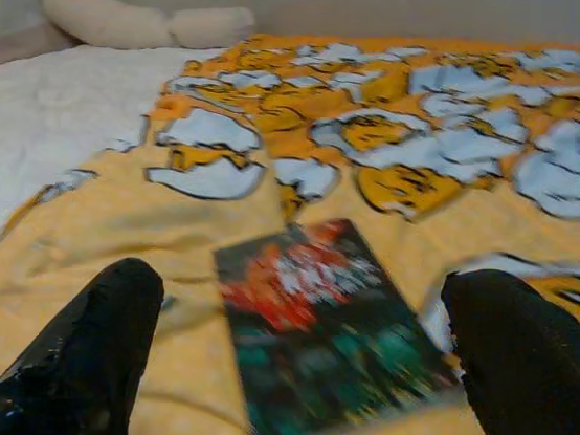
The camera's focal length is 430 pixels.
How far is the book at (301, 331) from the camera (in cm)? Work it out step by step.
Real size ≈ 13.3 cm
Endpoints: (236, 352), (403, 301)
Size in the image = √((403 − 236)² + (352 − 301)²) = 175 px
Distance from the camera = focal length × real size / size in the image = 430 × 13.3 / 175 = 32.7 cm
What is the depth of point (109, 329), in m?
0.075
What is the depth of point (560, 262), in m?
0.360
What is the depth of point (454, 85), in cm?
81.9
